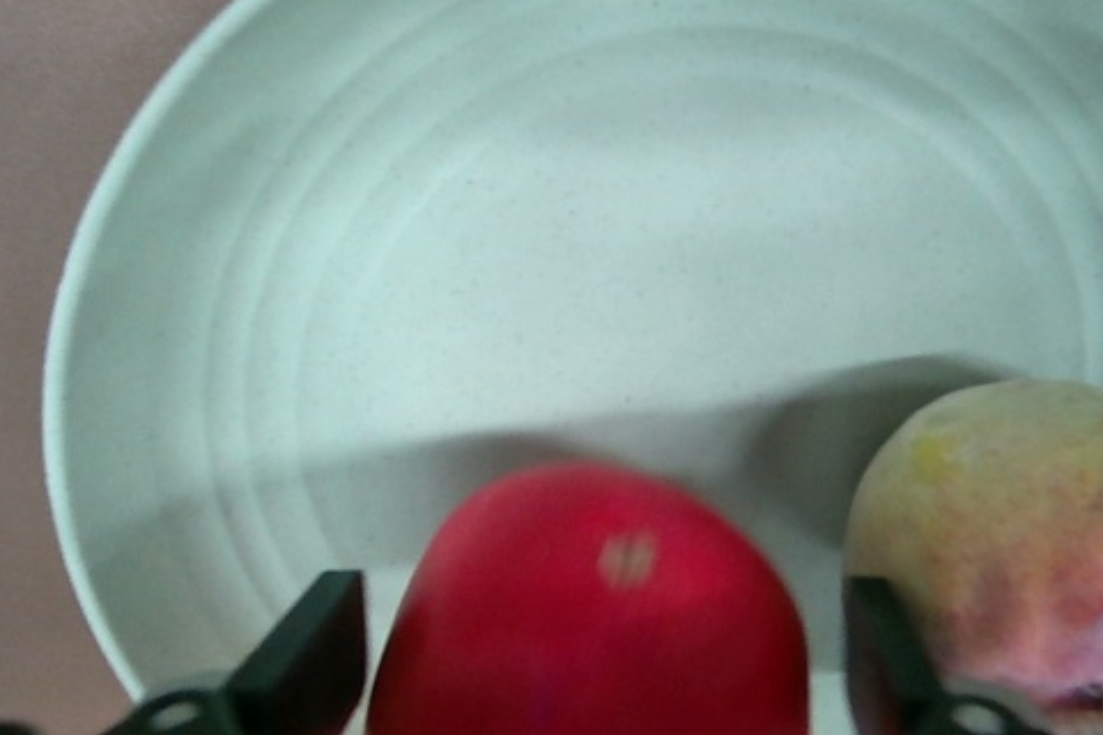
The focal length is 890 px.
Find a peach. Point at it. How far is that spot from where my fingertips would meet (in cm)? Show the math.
Where the fingertips would meet: at (613, 602), depth: about 16.4 cm
Peach: at (1081, 552), depth: about 13.0 cm
Forward = object depth - fingertip depth = 13.0 - 16.4 = -3.4 cm
Right of the fingertips: about 7.1 cm
Down from the fingertips: about -2.0 cm
Total distance = sqrt(forward^2 + right^2 + down^2) = sqrt((-3.4)^2 + 7.1^2 + (-2.0)^2) = 8.1 cm
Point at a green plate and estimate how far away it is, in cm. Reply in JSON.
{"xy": [621, 115], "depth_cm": 15.9}
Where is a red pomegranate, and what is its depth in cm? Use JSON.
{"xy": [584, 644], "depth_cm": 12.8}
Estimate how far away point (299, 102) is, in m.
0.144
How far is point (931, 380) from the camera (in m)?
0.184
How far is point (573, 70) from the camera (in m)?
0.155
